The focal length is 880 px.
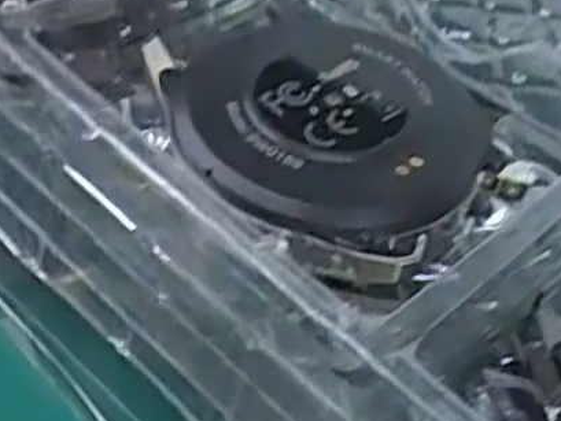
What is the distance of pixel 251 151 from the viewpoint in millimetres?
116

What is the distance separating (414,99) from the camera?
0.126 metres

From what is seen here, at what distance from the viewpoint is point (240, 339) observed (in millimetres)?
111

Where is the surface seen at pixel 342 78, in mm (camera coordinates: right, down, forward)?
(9, -19, 126)

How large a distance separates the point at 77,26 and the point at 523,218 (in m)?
0.076

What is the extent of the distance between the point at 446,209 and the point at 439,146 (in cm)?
1.0

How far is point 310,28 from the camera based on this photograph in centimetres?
13.5

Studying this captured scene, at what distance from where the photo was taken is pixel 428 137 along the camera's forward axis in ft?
0.395

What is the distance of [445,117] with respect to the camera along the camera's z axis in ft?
0.409

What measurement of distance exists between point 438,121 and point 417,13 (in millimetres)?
43

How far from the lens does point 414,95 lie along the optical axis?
0.416ft

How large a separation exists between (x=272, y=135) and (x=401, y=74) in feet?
0.079

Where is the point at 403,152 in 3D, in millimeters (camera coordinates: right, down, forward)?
(17, -8, 118)

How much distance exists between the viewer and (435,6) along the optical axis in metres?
0.163

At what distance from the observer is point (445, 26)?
157 millimetres

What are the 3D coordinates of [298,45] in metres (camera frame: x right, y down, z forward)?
(0.003, -0.024, 0.131)

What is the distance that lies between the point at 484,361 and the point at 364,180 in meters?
0.027
